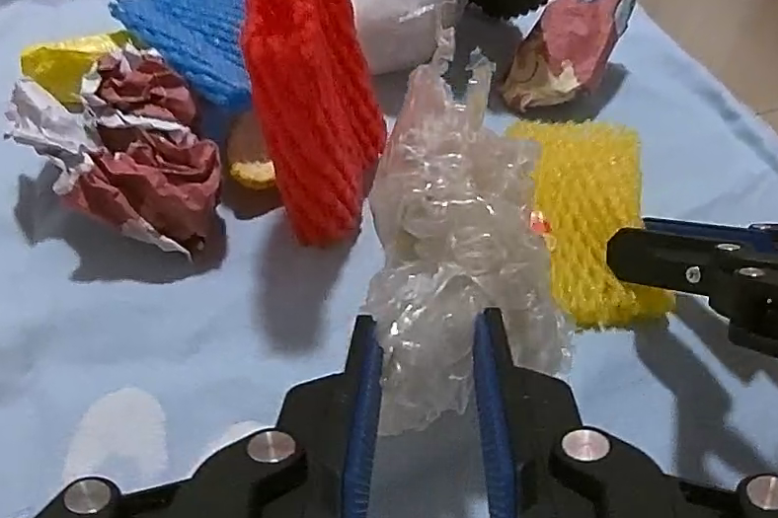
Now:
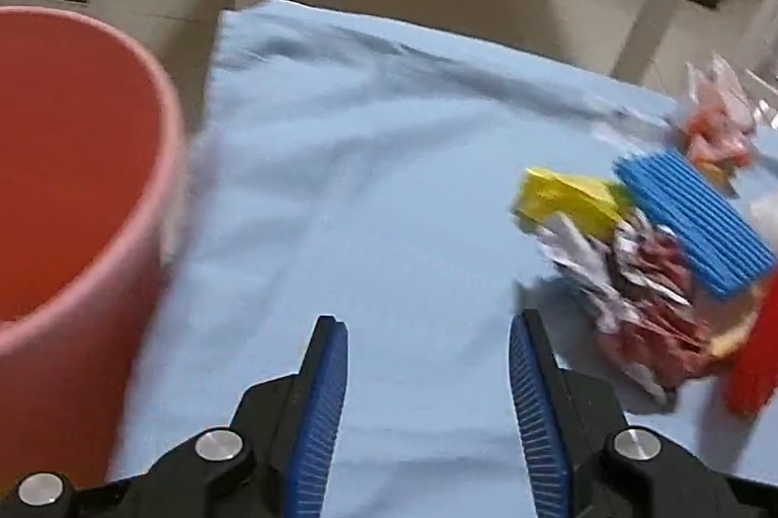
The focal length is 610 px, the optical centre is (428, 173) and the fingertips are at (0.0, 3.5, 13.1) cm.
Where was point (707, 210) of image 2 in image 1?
[222, 15]
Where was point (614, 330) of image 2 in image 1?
[72, 187]
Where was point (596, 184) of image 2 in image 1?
[101, 38]
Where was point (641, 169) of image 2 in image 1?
[142, 0]
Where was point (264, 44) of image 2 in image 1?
out of view
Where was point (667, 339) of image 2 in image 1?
[151, 178]
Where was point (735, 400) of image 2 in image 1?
[300, 228]
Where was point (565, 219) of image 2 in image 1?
[25, 85]
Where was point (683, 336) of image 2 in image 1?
[176, 168]
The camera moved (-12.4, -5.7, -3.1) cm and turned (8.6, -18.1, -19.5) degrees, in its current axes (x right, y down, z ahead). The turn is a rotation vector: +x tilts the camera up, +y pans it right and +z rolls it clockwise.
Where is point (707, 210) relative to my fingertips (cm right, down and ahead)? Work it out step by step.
Same point in image 1: (222, 15)
Lens distortion: too large to triangulate
Depth ≈ 27.3 cm
Right of the camera ≈ 13.5 cm
Down from the camera ≈ 1.8 cm
Offset = (right, down, depth) − fingertips = (13.5, 1.8, 27.3) − (0.0, 3.5, 13.1) = (13.5, -1.7, 14.2) cm
Between the fingers? no
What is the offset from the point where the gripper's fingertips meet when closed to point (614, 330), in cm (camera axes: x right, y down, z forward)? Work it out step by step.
Same point in image 1: (72, 187)
Lens distortion: too large to triangulate
Depth ≈ 22.0 cm
Right of the camera ≈ 7.1 cm
Down from the camera ≈ 6.0 cm
Offset = (right, down, depth) − fingertips = (7.1, 6.0, 22.0) − (0.0, 3.5, 13.1) = (7.1, 2.5, 8.9) cm
Between the fingers? no
